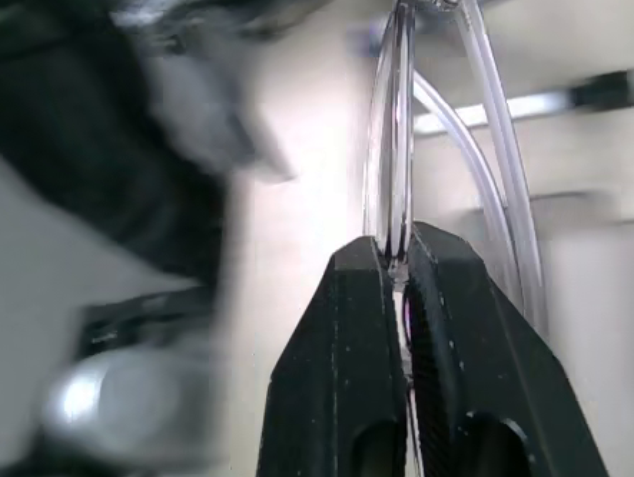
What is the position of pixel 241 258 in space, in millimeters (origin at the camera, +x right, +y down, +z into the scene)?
(-36, 9, 276)

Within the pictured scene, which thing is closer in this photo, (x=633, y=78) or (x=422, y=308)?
(x=422, y=308)

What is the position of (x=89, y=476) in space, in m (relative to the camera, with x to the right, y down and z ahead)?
(-0.155, 0.162, 0.396)

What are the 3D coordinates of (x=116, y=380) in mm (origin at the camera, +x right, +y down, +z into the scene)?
(-145, 103, 420)

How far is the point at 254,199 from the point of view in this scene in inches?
11.30

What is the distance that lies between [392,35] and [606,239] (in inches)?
5.30

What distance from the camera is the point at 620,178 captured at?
0.21 m

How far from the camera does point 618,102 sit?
224 millimetres

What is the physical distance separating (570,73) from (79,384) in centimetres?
38.8

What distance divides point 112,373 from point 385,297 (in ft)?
1.29

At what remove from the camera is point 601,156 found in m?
0.22

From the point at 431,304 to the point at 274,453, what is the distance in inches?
1.07

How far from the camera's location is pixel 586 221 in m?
0.21

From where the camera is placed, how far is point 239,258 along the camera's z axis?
0.28 meters

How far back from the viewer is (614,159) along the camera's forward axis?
215mm

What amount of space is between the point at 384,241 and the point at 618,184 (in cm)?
15.5

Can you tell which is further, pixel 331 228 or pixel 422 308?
pixel 331 228

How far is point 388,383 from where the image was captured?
0.06 metres

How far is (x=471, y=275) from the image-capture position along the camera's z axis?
7.5 centimetres
